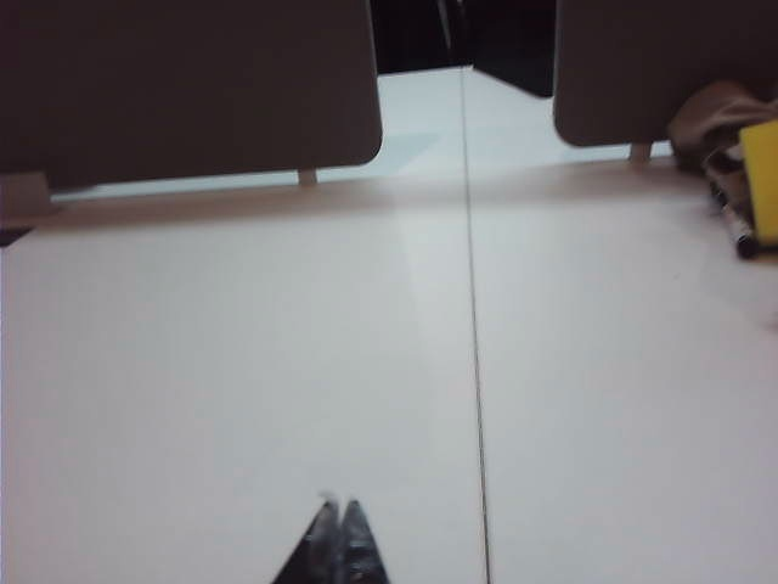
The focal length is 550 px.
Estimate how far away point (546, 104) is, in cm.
92.8
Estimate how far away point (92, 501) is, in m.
0.294
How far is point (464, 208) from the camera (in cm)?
58.4
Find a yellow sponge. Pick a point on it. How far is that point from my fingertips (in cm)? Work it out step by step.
Where the fingertips would meet: pixel (344, 505), depth ≈ 9.6 cm
Yellow sponge: pixel (757, 139), depth ≈ 45.2 cm
Forward = object depth - fingertip depth = 45.2 - 9.6 = 35.6 cm
Right of the fingertips ≈ 30.4 cm
Down from the fingertips ≈ -16.0 cm
Distance = sqrt(forward^2 + right^2 + down^2) = sqrt(35.6^2 + 30.4^2 + (-16.0)^2) = 49.5 cm
